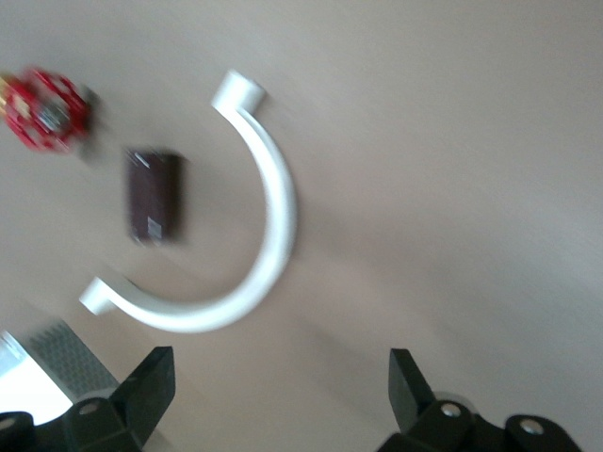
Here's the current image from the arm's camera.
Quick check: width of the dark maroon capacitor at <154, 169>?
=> 3.3 cm
